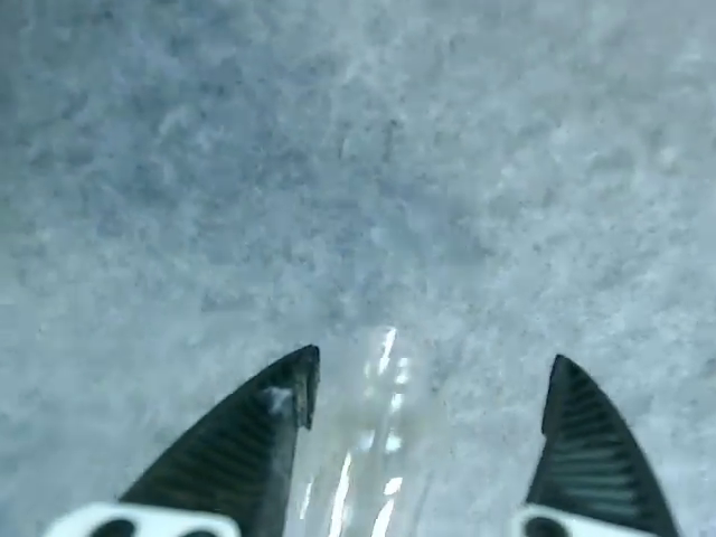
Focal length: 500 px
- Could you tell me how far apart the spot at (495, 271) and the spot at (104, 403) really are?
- 5.1 inches
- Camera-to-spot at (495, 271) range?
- 5.7 inches
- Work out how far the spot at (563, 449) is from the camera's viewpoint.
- 3.6 inches
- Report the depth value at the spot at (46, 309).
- 5.9 inches
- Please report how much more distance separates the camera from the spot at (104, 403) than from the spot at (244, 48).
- 1.5 inches
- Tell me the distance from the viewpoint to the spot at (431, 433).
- 6.5 inches
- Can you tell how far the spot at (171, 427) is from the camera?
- 6.5 inches
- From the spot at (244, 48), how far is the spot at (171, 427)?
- 4.7 inches
